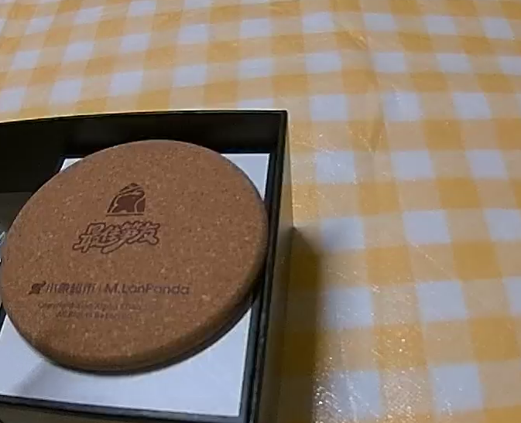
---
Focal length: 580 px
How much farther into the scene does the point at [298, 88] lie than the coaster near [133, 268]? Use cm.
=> 13 centimetres
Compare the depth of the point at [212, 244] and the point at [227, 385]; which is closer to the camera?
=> The point at [227, 385]
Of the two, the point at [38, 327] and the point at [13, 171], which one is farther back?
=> The point at [13, 171]
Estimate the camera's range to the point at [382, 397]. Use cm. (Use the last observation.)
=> 21 centimetres
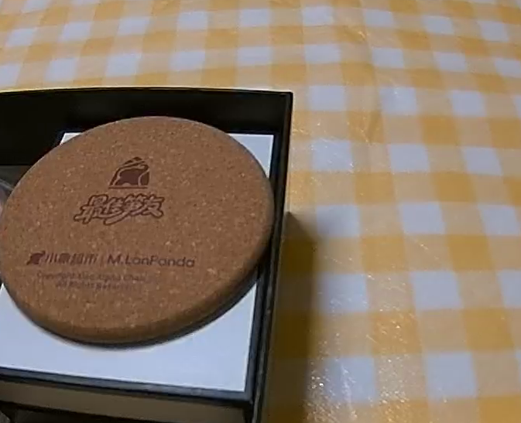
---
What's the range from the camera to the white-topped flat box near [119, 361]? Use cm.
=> 16 centimetres
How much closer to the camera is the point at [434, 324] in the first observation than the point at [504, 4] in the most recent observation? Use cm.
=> 15 centimetres
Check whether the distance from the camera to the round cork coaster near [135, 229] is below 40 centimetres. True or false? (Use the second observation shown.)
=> True
